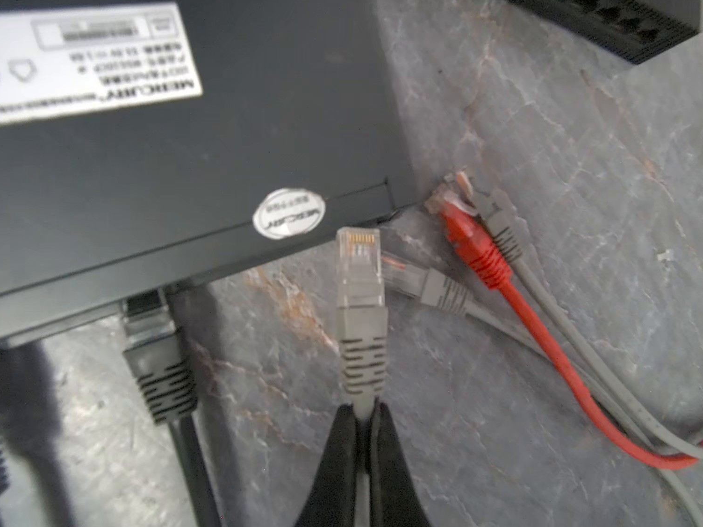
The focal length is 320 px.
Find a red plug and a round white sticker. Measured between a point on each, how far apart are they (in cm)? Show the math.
Red plug: at (474, 246), depth: about 12.1 cm
Round white sticker: at (290, 213), depth: about 8.9 cm
Offset in the image plane: about 6.4 cm
Depth offset = 12.1 - 8.9 = 3.2 cm
Straight-line distance = sqrt(offset in the image plane^2 + depth offset^2) = sqrt(6.4^2 + 3.2^2) = 7.2 cm
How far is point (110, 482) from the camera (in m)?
0.094
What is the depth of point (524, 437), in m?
0.147
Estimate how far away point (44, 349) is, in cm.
8.9
